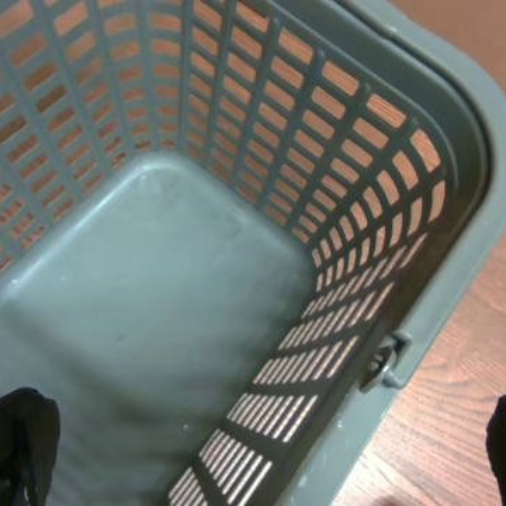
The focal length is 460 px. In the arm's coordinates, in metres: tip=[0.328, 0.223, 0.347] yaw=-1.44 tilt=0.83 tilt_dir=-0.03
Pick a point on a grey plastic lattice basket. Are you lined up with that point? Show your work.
Grey plastic lattice basket: pixel (169, 198)
Spot straight below the gripper: (200, 424)
Gap right in the image ~ -0.045 m
Gap up in the image ~ 0.215 m
Image right, in the arm's axes = (cos(yaw), sin(yaw)) = (cos(-1.44), sin(-1.44)) = (0.130, -0.991)
Image up, in the arm's axes = (-sin(yaw), cos(yaw)) = (0.991, 0.130)
Move = gap right * image right + gap up * image up = -0.045 * (0.130, -0.991) + 0.215 * (0.991, 0.130) = (0.207, 0.073) m
Goal = tip + move = (0.328, 0.223) + (0.207, 0.073) = (0.535, 0.296) m
Distance to move = sqrt(0.207**2 + 0.073**2) = 0.219 m
Lined up (within 0.02 m)? 0.219 >= 0.02, so no
